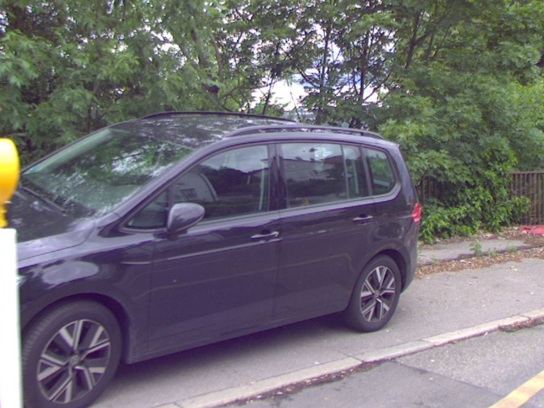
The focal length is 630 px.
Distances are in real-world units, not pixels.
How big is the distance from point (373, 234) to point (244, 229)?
1409 mm

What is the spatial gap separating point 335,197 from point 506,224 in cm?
634

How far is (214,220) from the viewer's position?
420 centimetres

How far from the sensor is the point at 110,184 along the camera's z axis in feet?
17.7

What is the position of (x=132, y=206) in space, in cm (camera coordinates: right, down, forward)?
(-84, 1, 378)

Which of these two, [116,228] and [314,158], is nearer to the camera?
[116,228]

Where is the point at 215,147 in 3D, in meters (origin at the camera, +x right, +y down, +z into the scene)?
(-0.38, -0.36, 4.16)

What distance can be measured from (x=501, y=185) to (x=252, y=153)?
23.3 feet

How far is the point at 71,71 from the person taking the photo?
699 cm

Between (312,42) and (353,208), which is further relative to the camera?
(312,42)

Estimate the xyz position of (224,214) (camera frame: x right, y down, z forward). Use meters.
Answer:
(-0.31, 0.06, 4.03)

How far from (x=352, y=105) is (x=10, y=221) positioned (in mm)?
7085

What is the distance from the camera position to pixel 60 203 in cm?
395

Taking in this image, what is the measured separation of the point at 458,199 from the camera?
10247mm

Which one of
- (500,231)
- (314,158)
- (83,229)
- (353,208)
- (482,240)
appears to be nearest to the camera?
(83,229)

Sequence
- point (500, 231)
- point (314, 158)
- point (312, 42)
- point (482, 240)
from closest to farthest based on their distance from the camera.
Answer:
point (314, 158)
point (482, 240)
point (500, 231)
point (312, 42)

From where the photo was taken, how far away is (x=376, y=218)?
17.4ft

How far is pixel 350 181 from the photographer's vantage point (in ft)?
17.0

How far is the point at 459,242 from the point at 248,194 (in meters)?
5.12

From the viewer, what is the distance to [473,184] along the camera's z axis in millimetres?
10446

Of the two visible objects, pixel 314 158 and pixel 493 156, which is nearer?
pixel 314 158

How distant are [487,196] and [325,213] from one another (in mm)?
6229

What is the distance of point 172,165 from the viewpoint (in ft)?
13.2
